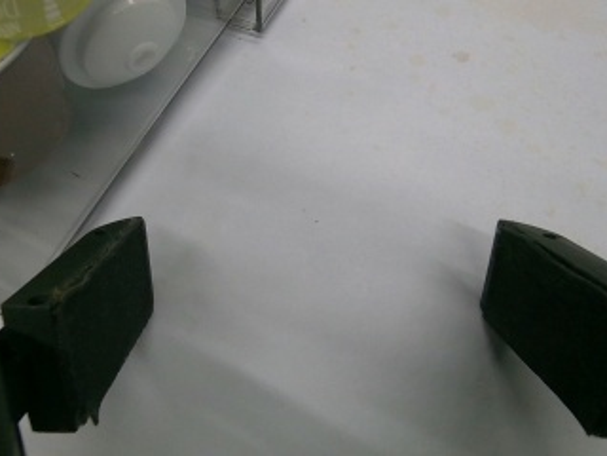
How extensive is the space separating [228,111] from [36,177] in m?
0.059

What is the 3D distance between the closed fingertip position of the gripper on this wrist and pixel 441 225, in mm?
35

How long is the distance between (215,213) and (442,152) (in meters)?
0.070

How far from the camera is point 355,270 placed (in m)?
0.107

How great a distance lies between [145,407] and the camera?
90mm

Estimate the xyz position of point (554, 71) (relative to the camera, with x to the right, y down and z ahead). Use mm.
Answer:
(85, -53, 144)

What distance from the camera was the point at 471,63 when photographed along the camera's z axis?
0.144 metres

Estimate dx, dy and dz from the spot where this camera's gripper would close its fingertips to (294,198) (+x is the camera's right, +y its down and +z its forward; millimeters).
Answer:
(-5, -15, 3)

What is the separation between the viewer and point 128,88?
12.8cm

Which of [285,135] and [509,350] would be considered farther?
[285,135]

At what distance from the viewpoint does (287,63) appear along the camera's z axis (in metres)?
0.139

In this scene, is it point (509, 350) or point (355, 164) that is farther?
point (355, 164)

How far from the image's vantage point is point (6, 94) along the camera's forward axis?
0.072m

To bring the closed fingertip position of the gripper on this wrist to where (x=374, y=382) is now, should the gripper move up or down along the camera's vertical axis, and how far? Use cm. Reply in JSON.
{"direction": "down", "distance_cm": 2.9}

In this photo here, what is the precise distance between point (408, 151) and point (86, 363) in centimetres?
10.1

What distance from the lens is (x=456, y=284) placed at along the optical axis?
0.107 m

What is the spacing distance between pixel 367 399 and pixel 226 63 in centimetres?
11.1

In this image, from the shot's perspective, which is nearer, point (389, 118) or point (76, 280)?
point (76, 280)

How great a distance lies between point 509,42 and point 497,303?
0.347ft

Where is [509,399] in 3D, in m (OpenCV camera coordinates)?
(0.046, 0.039, 0.096)

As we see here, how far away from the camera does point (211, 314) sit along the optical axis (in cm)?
10.0

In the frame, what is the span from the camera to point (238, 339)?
9.8 centimetres

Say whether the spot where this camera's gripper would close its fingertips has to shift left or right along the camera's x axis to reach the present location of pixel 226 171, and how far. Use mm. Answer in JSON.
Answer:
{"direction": "left", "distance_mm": 25}

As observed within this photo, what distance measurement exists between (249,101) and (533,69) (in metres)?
0.098

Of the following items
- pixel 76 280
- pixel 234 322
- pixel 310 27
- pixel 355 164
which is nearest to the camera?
pixel 76 280

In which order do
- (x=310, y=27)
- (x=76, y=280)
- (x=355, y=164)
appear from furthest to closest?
(x=310, y=27) > (x=355, y=164) > (x=76, y=280)

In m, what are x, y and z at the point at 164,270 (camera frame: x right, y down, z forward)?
(-0.036, 0.011, 0.104)
